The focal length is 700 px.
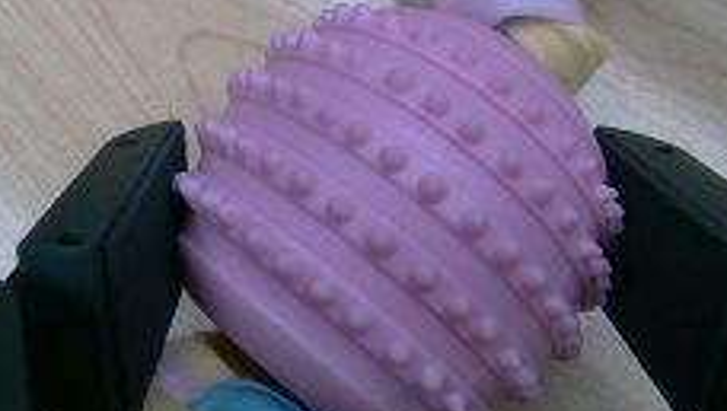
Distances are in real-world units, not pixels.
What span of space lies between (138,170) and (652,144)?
65 millimetres

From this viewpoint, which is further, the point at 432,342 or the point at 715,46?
the point at 715,46

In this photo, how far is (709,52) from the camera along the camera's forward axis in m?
0.131

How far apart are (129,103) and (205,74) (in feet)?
0.052

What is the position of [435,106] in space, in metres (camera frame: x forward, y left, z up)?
(0.072, -0.007, 0.010)

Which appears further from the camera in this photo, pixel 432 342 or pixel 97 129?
pixel 97 129

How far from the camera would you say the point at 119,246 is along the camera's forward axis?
2.75 inches

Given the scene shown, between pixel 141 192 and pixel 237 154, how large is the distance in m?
0.011

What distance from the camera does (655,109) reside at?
0.424ft

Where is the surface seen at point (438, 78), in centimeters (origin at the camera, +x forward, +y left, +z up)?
(7.5, -0.8, 1.4)

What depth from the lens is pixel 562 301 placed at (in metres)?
0.077

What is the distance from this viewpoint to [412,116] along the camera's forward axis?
0.240ft

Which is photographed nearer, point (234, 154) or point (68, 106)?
point (234, 154)

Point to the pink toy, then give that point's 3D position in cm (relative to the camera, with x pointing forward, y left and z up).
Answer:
(396, 224), at (7.1, -0.3, -0.2)

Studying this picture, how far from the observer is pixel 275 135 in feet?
0.253

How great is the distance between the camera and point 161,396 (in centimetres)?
7.7

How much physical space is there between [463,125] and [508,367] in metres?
0.026

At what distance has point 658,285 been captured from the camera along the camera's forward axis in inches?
3.27
